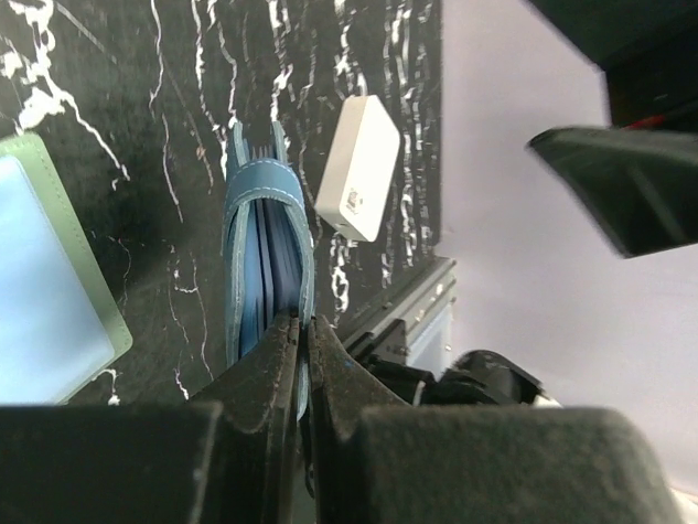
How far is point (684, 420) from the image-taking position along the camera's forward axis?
1.986 feet

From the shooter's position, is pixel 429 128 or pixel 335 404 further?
pixel 429 128

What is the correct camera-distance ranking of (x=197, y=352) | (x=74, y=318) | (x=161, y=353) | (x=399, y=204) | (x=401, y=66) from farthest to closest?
(x=399, y=204)
(x=401, y=66)
(x=197, y=352)
(x=161, y=353)
(x=74, y=318)

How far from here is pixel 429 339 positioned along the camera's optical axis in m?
0.642

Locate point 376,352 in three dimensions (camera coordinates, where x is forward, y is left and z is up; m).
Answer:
(0.478, -0.027, -0.090)

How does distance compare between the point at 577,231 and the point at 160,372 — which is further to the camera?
the point at 577,231

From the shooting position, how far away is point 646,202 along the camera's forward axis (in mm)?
218

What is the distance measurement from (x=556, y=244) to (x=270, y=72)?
17.78 inches

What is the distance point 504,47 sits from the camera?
1.874 feet

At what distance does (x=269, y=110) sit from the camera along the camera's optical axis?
0.300 metres

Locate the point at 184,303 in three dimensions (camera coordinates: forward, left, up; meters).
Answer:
(0.253, 0.090, -0.023)

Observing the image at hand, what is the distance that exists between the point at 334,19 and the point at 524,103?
311 millimetres

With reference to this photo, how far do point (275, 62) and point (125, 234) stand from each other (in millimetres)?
153

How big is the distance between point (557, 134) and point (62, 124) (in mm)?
197

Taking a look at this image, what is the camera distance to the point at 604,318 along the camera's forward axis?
2.015ft

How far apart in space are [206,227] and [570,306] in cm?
52.1

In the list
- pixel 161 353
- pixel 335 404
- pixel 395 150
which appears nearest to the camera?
pixel 335 404

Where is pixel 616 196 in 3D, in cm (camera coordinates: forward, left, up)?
(21.8, -11.7, 2.8)

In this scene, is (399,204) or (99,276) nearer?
(99,276)

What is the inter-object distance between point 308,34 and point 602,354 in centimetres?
53.7

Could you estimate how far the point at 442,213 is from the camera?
67.1 cm

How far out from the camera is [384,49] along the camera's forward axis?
0.437m

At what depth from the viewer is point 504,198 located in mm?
626
